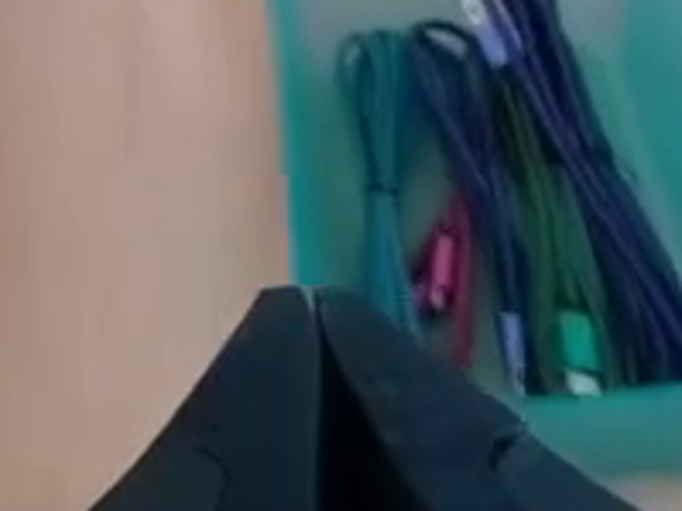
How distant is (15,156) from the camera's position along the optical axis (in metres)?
0.40

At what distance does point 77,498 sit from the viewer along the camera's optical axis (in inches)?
12.69

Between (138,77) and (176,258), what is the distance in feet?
0.29

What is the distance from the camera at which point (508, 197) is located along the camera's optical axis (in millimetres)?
344

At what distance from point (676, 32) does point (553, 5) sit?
0.05 m

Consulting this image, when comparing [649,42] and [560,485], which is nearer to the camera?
[560,485]

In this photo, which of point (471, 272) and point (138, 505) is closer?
point (138, 505)

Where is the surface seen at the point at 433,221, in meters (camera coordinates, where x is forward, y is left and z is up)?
(0.360, -0.028, 0.012)

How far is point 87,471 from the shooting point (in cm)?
32.8

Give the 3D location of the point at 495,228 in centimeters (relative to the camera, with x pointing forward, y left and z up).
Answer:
(34.0, -4.5, 0.9)

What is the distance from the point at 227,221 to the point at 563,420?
0.14 m

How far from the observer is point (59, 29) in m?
0.43

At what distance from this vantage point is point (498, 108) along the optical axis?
359mm

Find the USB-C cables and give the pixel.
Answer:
[526,169]

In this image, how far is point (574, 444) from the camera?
300 millimetres

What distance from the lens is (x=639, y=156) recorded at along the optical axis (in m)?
0.37
